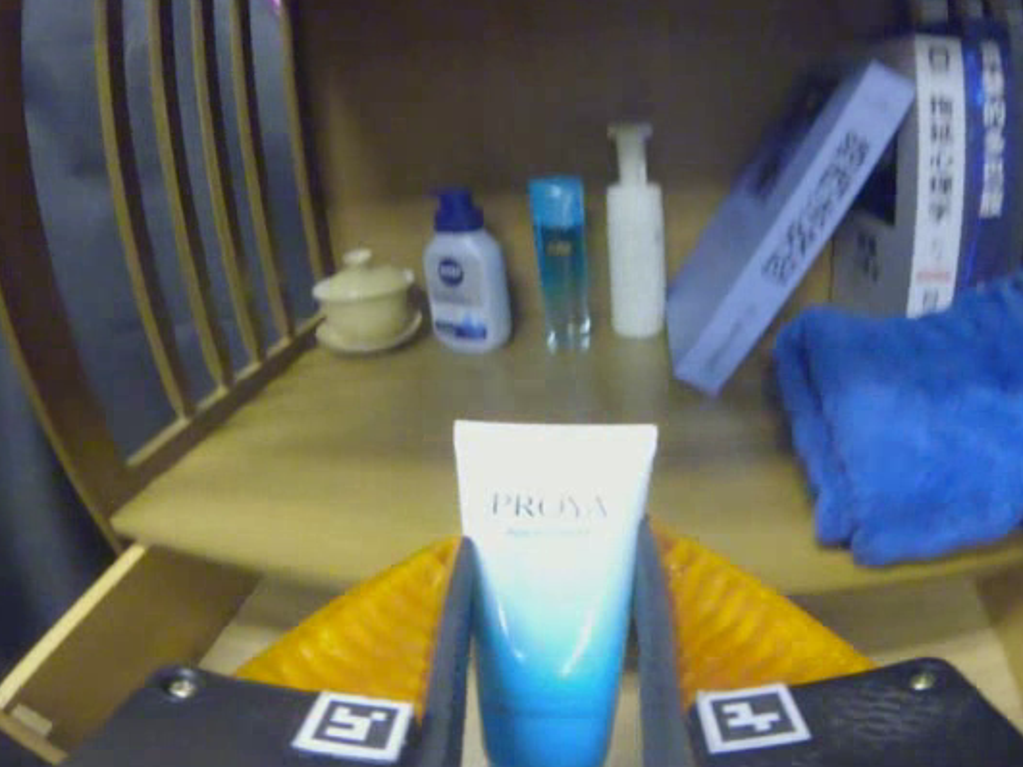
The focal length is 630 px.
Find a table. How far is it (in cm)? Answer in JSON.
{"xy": [353, 455], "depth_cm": 35.0}
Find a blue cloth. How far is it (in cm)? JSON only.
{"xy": [950, 426], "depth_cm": 22.6}
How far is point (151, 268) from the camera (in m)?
0.33
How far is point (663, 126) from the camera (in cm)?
49.7
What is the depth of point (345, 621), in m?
0.09
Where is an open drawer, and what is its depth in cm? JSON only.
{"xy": [112, 638], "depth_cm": 22.6}
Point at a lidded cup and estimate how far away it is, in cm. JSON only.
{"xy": [367, 303], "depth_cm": 47.4}
